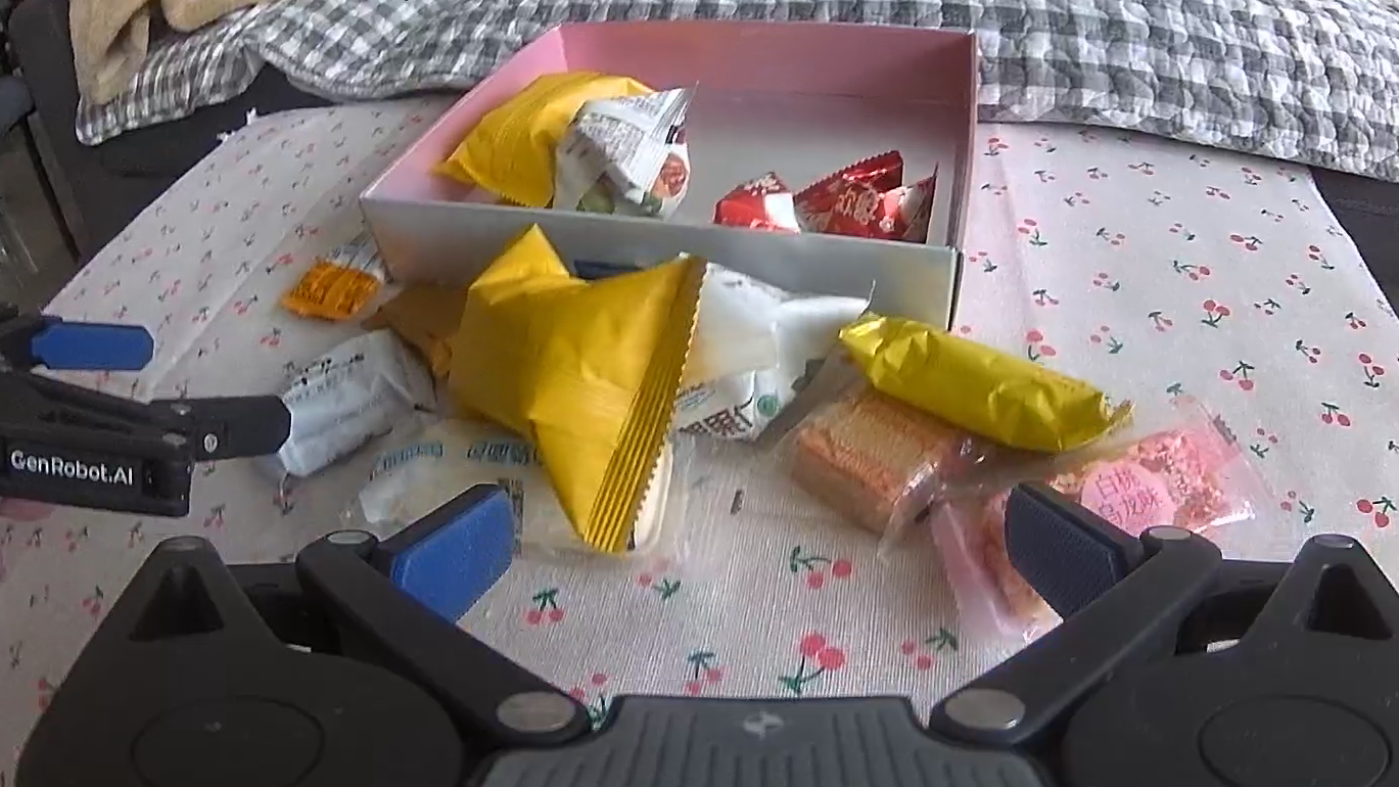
A string stretched from the golden bar at <981, 385> to the pink packet at <1165, 472> would measure 0.06 m.
Between the wafer and the big yellow packet at <583, 380>, the one that lies farther from the camera is the wafer.
Of the pink-lined box and the golden bar, the one nearer the lens is the golden bar.
